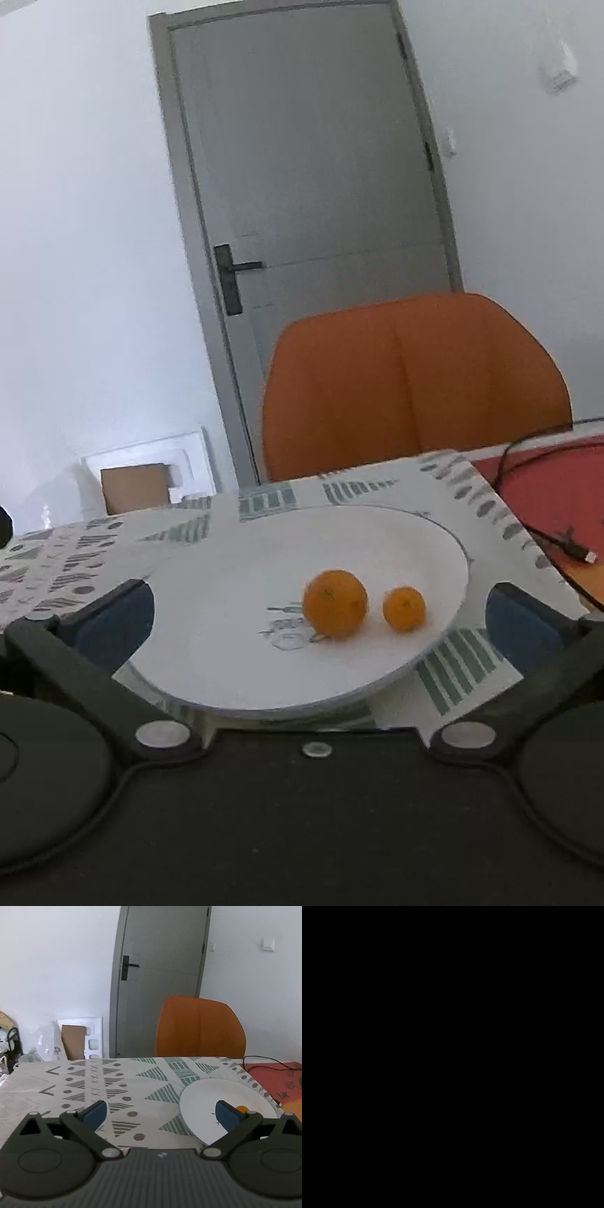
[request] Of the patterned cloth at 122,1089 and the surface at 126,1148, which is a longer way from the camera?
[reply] patterned cloth at 122,1089
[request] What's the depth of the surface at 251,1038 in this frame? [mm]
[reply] 1060
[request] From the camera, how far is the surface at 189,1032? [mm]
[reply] 778
